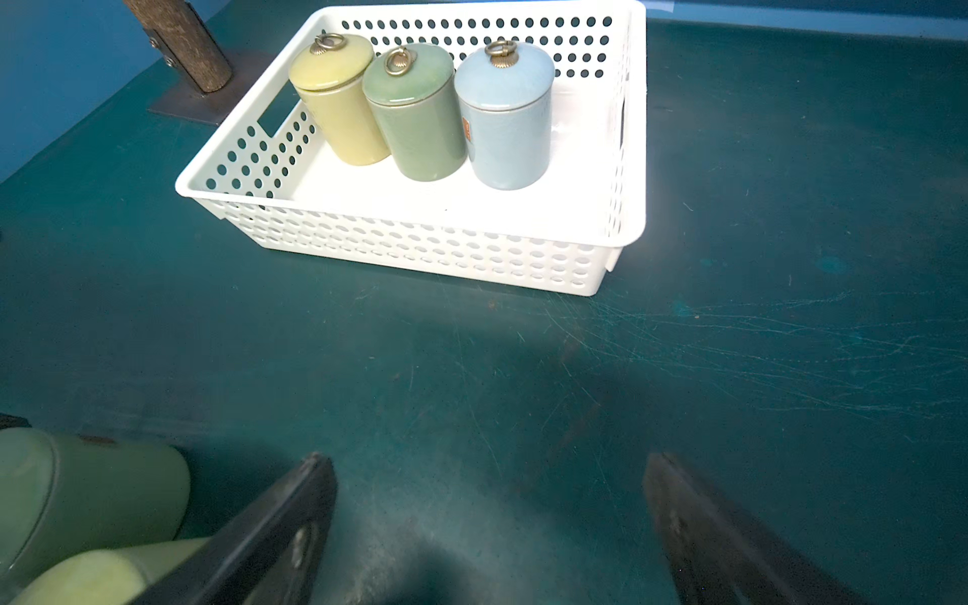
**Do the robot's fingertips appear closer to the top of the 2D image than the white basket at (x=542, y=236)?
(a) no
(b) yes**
(a)

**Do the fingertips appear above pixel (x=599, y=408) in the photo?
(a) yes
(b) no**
(b)

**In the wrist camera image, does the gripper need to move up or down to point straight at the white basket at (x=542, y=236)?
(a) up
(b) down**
(a)

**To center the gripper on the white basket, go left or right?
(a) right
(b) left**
(a)

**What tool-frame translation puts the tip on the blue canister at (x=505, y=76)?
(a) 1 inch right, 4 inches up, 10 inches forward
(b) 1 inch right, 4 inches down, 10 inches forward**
(a)

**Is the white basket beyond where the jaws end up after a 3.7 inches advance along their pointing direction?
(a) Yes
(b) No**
(a)

